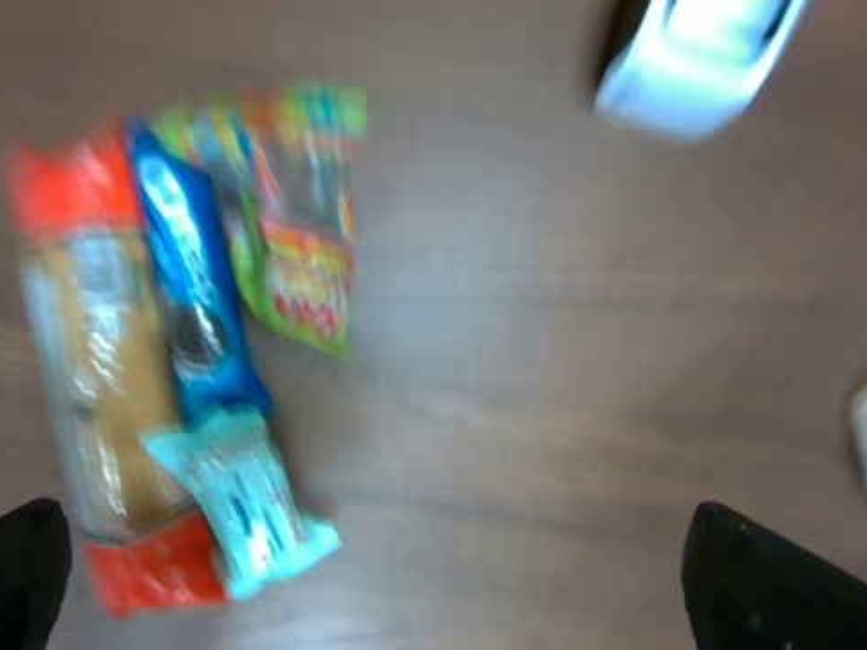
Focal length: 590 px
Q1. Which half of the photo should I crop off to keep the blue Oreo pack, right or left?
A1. Right.

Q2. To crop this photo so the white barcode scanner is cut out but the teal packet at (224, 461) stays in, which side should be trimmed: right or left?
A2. Right.

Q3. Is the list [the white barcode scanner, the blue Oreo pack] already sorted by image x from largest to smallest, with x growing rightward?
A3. Yes.

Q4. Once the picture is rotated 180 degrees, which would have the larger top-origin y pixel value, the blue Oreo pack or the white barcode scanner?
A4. The white barcode scanner.

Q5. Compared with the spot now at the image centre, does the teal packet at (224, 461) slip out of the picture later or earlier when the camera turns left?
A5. Later.

